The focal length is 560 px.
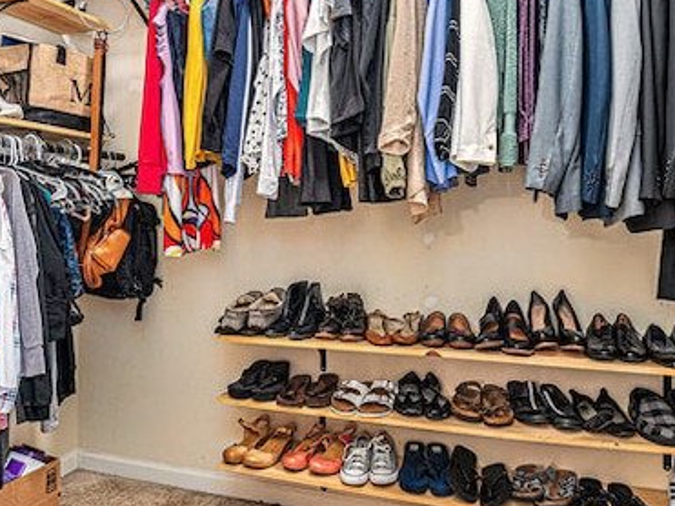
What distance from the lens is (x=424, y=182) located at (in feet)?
5.48

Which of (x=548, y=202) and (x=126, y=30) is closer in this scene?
(x=548, y=202)

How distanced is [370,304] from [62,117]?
1.49 meters

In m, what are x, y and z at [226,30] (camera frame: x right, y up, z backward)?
(-0.38, 0.77, -1.88)

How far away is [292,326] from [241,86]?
91 cm

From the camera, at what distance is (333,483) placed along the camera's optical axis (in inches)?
79.0

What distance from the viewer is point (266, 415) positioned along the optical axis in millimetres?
2442

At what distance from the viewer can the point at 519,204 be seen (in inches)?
81.8

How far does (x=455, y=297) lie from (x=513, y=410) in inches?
18.3

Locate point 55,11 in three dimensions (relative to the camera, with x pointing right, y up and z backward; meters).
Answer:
(-1.19, 1.02, -2.32)

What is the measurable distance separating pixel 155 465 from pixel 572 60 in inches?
96.6

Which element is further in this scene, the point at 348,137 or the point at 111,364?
the point at 111,364

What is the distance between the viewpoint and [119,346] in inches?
109

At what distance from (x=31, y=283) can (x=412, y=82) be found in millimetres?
1355

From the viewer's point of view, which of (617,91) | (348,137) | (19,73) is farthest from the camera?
(19,73)

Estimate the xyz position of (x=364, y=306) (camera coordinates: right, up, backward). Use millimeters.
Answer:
(116, -216, -2313)

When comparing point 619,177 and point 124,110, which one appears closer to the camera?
point 619,177

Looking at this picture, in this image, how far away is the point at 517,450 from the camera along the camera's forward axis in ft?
6.98

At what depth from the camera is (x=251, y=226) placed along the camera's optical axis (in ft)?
8.11

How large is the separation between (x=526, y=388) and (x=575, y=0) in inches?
52.0

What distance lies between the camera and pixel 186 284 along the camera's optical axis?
2.62 m

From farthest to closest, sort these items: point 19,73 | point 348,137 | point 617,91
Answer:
point 19,73 > point 348,137 > point 617,91

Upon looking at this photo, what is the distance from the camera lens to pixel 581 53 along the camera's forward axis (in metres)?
1.50
